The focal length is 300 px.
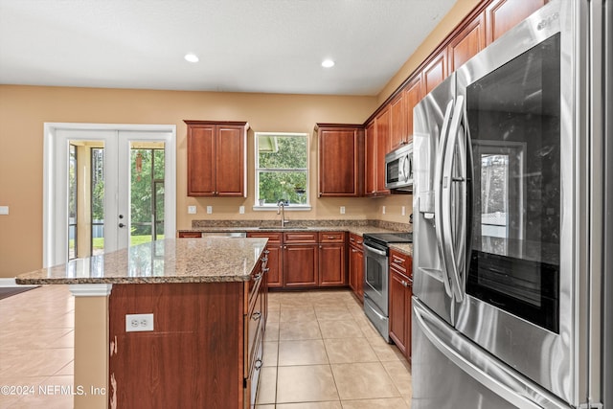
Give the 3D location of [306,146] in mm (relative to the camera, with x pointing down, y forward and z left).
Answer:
(-958, 4840, 8)

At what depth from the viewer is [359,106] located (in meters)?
4.91

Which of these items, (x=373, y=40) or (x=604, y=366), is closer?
(x=604, y=366)

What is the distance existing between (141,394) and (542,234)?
5.47 feet

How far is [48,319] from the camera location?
3152mm

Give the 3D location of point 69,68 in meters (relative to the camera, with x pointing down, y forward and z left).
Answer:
(-1.82, 3.96, 3.18)

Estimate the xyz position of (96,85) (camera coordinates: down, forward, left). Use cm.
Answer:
(-180, 448, 319)

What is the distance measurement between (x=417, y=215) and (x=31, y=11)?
3950 mm

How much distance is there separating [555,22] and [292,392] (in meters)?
2.24

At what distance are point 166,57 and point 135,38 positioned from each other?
44cm

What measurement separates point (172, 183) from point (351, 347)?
3589 millimetres

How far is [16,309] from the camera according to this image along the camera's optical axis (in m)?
3.42

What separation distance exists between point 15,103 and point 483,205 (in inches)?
247

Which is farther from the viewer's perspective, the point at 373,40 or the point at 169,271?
the point at 373,40

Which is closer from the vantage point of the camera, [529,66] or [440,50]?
[529,66]

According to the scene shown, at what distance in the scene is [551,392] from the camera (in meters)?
0.76

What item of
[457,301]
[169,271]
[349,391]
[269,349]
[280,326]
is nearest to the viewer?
[457,301]

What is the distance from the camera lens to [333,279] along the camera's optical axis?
4.25 m

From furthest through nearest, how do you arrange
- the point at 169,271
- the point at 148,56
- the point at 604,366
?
the point at 148,56
the point at 169,271
the point at 604,366

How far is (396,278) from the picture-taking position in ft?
8.04

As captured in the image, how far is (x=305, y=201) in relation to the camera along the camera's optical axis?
485 cm

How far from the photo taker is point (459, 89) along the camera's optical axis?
1114 millimetres

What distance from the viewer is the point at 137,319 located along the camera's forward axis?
133cm
